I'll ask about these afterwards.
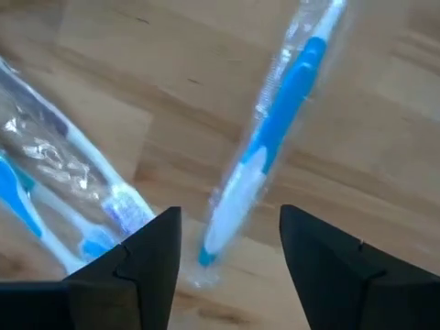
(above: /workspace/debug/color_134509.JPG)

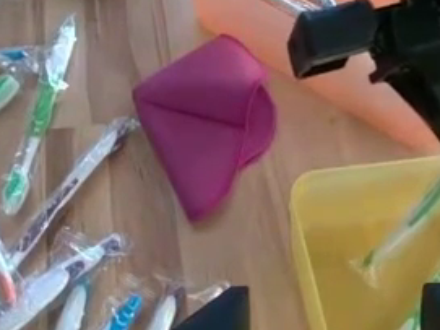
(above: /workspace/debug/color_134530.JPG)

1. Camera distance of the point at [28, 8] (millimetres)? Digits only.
484
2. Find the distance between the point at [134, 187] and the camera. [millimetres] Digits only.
393
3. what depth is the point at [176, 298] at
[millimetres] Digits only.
346
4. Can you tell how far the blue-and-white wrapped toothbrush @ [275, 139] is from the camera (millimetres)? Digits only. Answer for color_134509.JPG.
130
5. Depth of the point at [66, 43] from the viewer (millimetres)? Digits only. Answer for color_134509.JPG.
124
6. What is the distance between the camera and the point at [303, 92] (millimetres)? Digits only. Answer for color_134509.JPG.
126
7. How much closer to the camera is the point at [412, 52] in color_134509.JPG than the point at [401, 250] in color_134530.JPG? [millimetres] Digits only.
236
